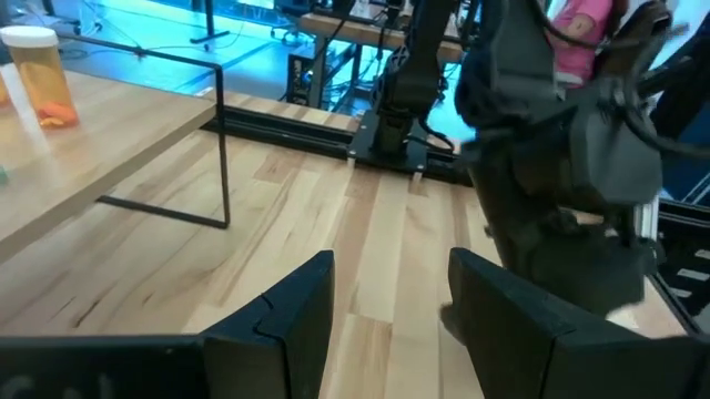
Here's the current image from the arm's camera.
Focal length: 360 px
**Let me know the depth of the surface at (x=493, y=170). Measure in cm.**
Somewhere near 26.9 centimetres.

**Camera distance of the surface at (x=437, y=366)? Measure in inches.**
The depth is 12.1 inches.

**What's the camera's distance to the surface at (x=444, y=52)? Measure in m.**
Around 1.616 metres.

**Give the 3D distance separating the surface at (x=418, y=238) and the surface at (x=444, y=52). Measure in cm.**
About 141.0 centimetres.

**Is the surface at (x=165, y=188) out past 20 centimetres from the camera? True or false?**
True

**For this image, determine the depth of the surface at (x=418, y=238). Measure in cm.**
44.8 centimetres from the camera.

